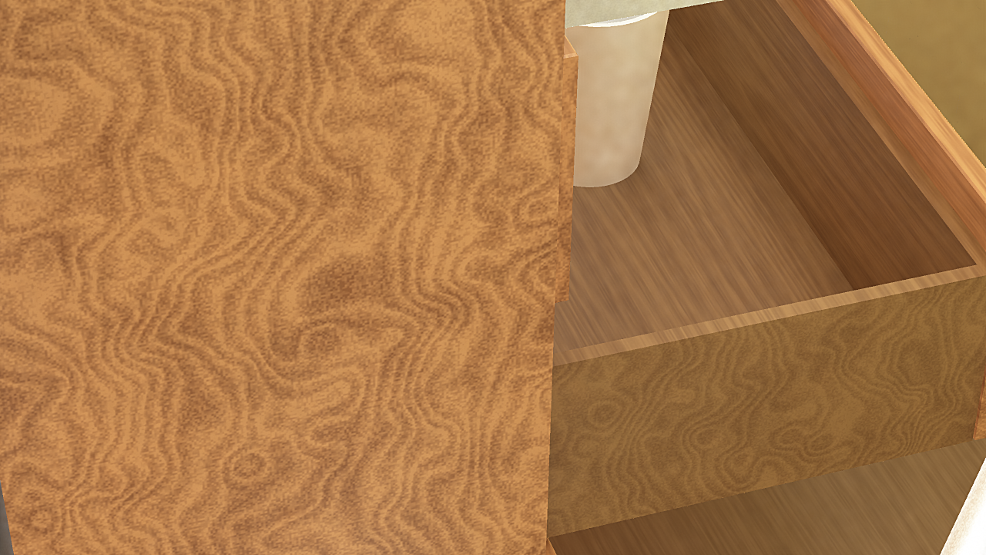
Is the spot at pixel column 627, row 220 out past 3000 millimetres from the camera? Answer: no
what's the real distance the spot at pixel column 719, row 114 to the spot at pixel column 940, row 152
Reply in plain English. Answer: ~240 millimetres
Give the depth of the spot at pixel column 622, row 524 relative to the camera. Reply in plain English. Answer: It's roughly 1387 millimetres from the lens.
